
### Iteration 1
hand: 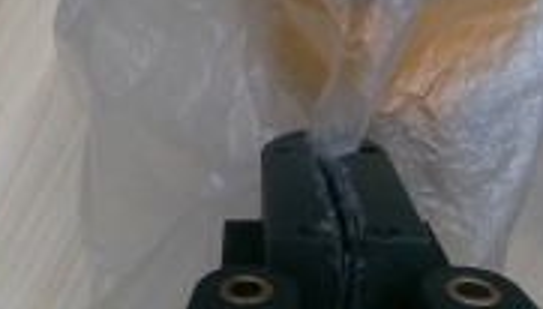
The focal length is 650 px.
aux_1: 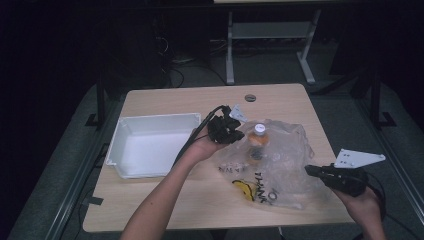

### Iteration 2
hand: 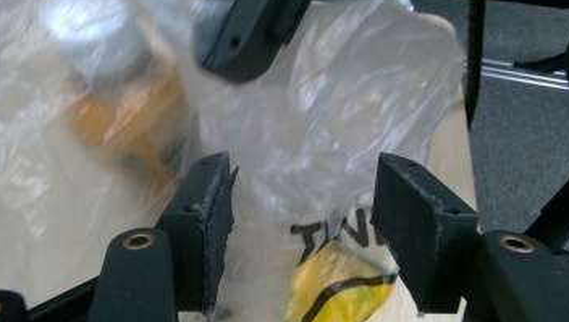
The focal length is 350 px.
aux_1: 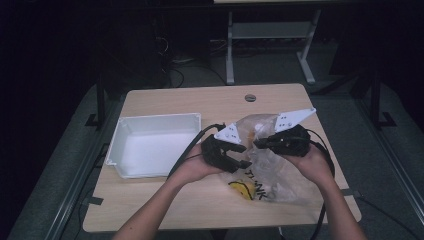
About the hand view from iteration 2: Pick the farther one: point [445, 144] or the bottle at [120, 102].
Point [445, 144]
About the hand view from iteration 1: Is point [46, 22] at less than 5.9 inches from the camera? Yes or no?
No
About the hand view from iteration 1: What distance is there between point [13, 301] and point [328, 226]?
Around 7.6 inches
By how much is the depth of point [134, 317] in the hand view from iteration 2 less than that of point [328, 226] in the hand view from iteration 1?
1.4 inches
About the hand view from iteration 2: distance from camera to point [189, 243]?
Around 2.8 inches
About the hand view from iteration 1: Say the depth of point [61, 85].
Around 10.8 inches
